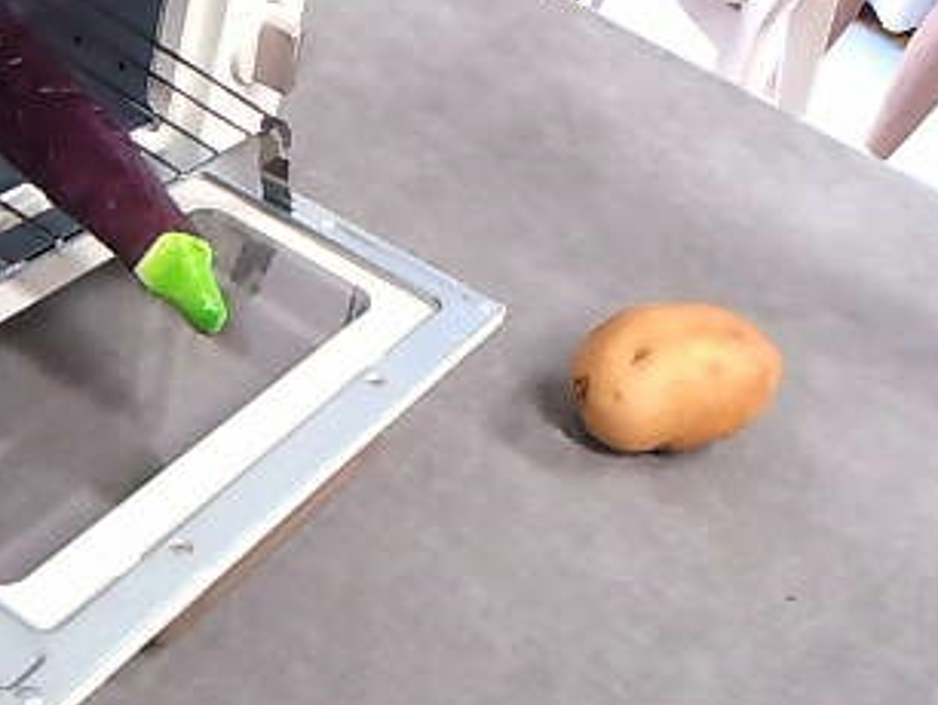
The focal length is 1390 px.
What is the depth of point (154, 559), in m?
0.424
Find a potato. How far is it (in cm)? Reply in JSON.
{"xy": [672, 375], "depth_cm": 56.5}
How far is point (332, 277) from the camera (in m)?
0.563
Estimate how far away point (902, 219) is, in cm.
82.1
